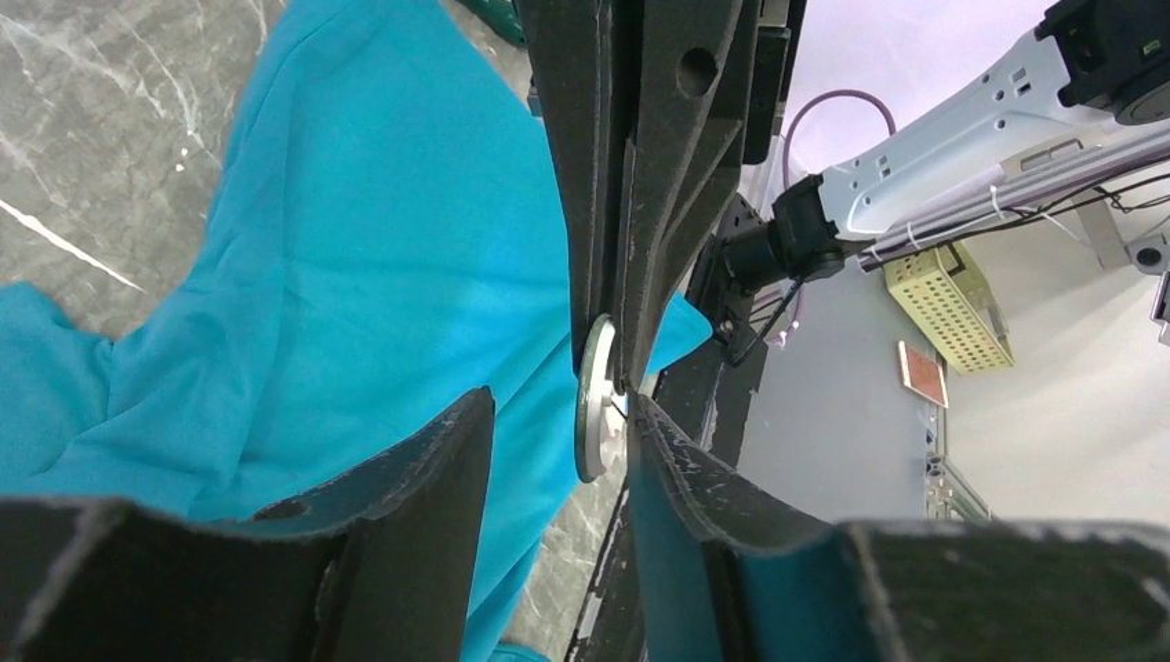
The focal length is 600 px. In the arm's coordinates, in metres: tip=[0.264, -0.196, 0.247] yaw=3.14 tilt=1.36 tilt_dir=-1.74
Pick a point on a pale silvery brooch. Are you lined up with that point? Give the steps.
Pale silvery brooch: pixel (596, 414)
Where the gripper would land if lowered straight down: (558, 404)
Error right in the picture ~ 0.003 m
Error up in the picture ~ -0.004 m
Picture right, in the arm's axes = (cos(yaw), sin(yaw)) = (cos(3.14), sin(3.14)) = (-1.000, 0.002)
Picture up, in the arm's axes = (-sin(yaw), cos(yaw)) = (-0.002, -1.000)
Move = error right * picture right + error up * picture up = 0.003 * (-1.000, 0.002) + (-0.004) * (-0.002, -1.000) = (-0.003, 0.004) m
New position = tip + move = (0.264, -0.196) + (-0.003, 0.004) = (0.261, -0.192) m
Length of the move = sqrt((-0.003)**2 + 0.004**2) = 0.005 m
Lined up (within 0.02 m)? 0.005 < 0.02, so yes
